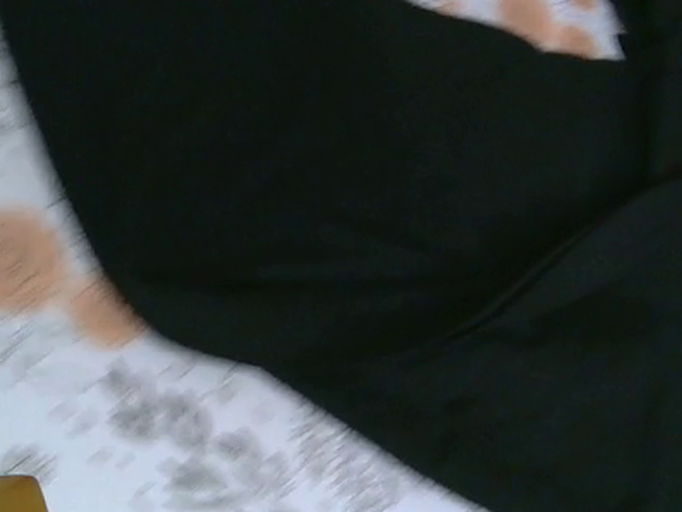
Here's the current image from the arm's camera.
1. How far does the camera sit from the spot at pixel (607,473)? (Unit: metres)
around 0.319 m
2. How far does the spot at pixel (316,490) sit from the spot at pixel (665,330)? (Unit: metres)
around 0.212 m
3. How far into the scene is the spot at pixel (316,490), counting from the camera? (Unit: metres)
around 0.280 m
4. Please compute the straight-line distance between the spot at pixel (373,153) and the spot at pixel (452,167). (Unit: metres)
around 0.045 m
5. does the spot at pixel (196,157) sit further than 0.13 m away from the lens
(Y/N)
Y
